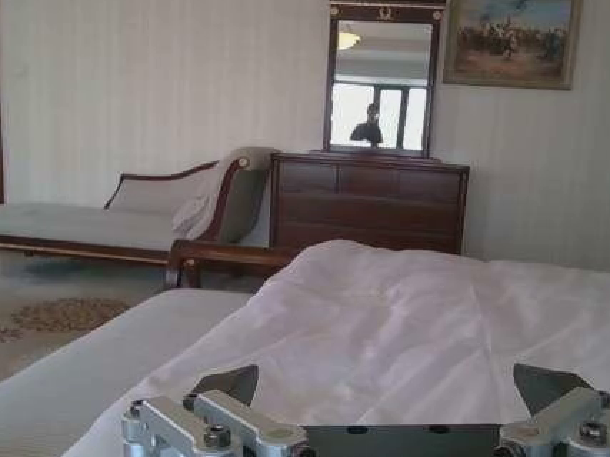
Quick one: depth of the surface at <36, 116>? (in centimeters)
406.7
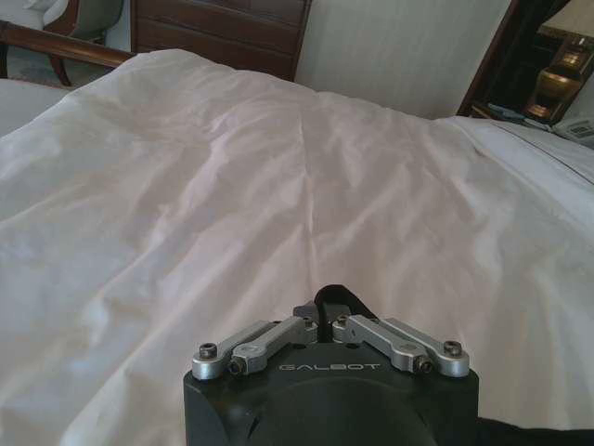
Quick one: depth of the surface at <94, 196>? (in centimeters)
46.5
